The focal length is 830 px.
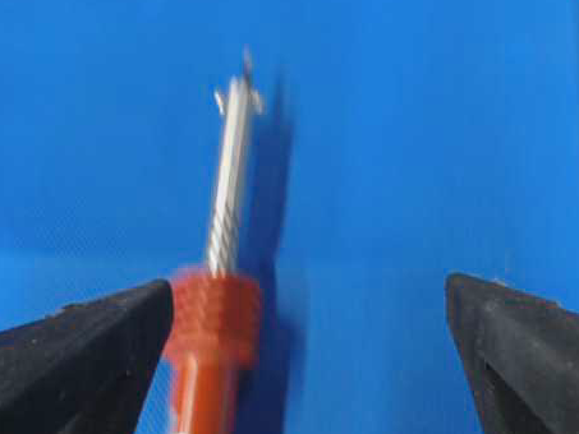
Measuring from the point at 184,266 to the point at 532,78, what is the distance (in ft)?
0.417

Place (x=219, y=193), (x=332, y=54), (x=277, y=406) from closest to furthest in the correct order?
(x=277, y=406) < (x=219, y=193) < (x=332, y=54)

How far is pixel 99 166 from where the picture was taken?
28.0 centimetres

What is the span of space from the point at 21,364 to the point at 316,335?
0.464ft

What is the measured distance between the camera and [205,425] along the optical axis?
0.661 feet

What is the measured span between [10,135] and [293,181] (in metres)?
0.106

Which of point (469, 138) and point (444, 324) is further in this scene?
point (469, 138)

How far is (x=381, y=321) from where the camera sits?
0.230m

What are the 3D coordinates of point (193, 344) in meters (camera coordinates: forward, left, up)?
(0.211, 0.024, -0.032)

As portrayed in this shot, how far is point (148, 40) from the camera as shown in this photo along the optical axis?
12.34 inches

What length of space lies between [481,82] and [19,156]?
0.158m

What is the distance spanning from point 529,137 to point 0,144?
18.0 centimetres

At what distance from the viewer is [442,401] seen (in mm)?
215

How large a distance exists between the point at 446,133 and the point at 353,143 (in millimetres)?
30

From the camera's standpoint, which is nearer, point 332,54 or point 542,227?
point 542,227

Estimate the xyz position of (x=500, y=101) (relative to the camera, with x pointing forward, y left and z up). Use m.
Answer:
(0.267, -0.068, 0.037)

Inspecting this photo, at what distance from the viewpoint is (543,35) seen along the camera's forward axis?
0.918ft

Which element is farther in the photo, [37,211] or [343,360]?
[37,211]

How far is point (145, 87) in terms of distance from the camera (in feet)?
0.980

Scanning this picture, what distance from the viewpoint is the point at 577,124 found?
256 mm

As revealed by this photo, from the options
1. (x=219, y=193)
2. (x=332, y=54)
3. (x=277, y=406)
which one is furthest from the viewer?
(x=332, y=54)

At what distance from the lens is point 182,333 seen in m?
0.214

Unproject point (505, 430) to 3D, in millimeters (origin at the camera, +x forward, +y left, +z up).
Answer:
(126, -33, -33)
